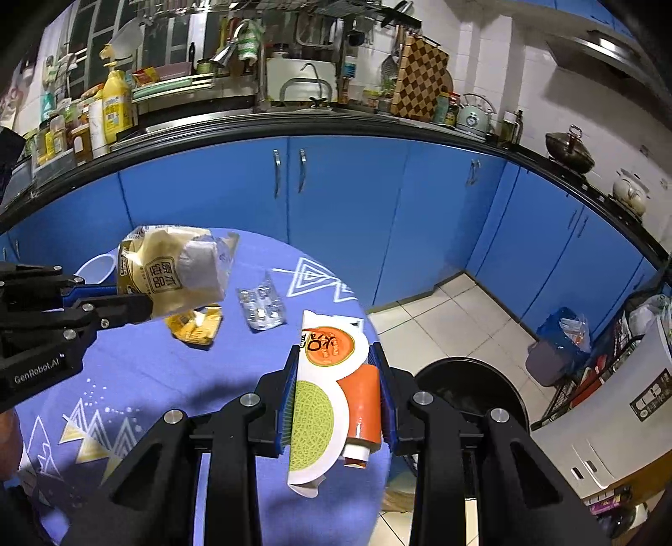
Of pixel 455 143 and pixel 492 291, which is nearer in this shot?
pixel 455 143

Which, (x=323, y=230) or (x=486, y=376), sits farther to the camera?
(x=323, y=230)

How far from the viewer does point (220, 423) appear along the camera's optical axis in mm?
64

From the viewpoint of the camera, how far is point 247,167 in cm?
48.0

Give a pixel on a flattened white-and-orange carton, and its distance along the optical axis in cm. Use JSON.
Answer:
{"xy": [332, 378], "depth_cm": 9.3}

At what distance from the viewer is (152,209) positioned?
41.7 cm

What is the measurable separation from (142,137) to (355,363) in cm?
58.6

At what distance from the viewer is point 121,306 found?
10.7cm

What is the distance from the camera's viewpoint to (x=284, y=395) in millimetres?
81

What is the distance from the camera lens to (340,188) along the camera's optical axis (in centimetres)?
64.1

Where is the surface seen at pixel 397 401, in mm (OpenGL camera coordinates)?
(20, -38, -77)

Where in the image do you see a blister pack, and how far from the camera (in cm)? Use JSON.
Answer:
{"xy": [261, 309], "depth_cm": 30.1}

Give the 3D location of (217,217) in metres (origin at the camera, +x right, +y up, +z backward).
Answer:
(-0.262, 0.151, -0.515)

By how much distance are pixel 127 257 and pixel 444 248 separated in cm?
114.9

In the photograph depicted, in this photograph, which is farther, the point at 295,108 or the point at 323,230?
the point at 295,108

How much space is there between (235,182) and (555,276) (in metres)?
1.32

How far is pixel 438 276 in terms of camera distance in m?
1.22

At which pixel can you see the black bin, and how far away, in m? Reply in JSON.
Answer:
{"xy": [471, 391], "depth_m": 0.371}

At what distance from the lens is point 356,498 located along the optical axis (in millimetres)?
156

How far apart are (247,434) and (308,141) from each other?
0.58m
